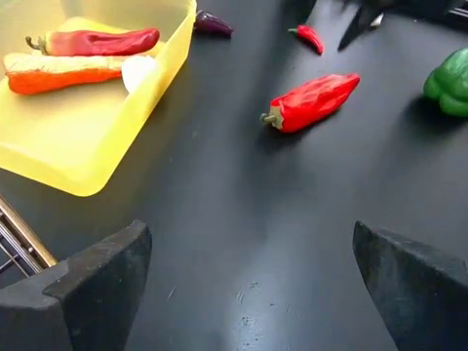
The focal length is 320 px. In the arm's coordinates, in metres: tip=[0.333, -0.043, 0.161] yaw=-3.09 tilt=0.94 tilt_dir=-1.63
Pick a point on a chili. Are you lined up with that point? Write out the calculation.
Chili: pixel (81, 43)
Going straight down, the gripper lands at: (208, 318)
Gap right in the picture ≈ -0.153 m
Gap up in the picture ≈ 0.273 m
Picture right, in the arm's axes = (cos(yaw), sin(yaw)) = (cos(-3.09), sin(-3.09)) = (-0.999, -0.052)
Picture up, in the arm's axes = (-sin(yaw), cos(yaw)) = (0.052, -0.999)
Move = gap right × picture right + gap up × picture up = -0.153 × (-0.999, -0.052) + 0.273 × (0.052, -0.999) = (0.167, -0.265) m
Goal = tip + move = (0.333, -0.043) + (0.167, -0.265) = (0.500, -0.308) m
Distance to move = √(0.167² + (-0.265)²) = 0.313 m
Lined up (within 0.02 m)? 0.313 ≥ 0.02, so no
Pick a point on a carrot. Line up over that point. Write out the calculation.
Carrot: pixel (40, 73)
Going straight down, the gripper lands at: (208, 318)
Gap right in the picture ≈ -0.183 m
Gap up in the picture ≈ 0.223 m
Picture right, in the arm's axes = (cos(yaw), sin(yaw)) = (cos(-3.09), sin(-3.09)) = (-0.999, -0.052)
Picture up, in the arm's axes = (-sin(yaw), cos(yaw)) = (0.052, -0.999)
Move = gap right × picture right + gap up × picture up = -0.183 × (-0.999, -0.052) + 0.223 × (0.052, -0.999) = (0.194, -0.213) m
Goal = tip + move = (0.333, -0.043) + (0.194, -0.213) = (0.527, -0.256) m
Distance to move = √(0.194² + (-0.213)²) = 0.288 m
Lined up already (within 0.02 m)? 0.288 ≥ 0.02, so no
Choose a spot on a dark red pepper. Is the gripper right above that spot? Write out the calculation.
Dark red pepper: pixel (317, 97)
Going straight down, the gripper lands at: (208, 318)
Gap right in the picture ≈ 0.111 m
Gap up in the picture ≈ 0.221 m
Picture right, in the arm's axes = (cos(yaw), sin(yaw)) = (cos(-3.09), sin(-3.09)) = (-0.999, -0.052)
Picture up, in the arm's axes = (-sin(yaw), cos(yaw)) = (0.052, -0.999)
Move = gap right × picture right + gap up × picture up = 0.111 × (-0.999, -0.052) + 0.221 × (0.052, -0.999) = (-0.099, -0.227) m
Goal = tip + move = (0.333, -0.043) + (-0.099, -0.227) = (0.234, -0.270) m
Distance to move = √((-0.099)² + (-0.227)²) = 0.248 m
Lined up (within 0.02 m)? 0.248 ≥ 0.02, so no
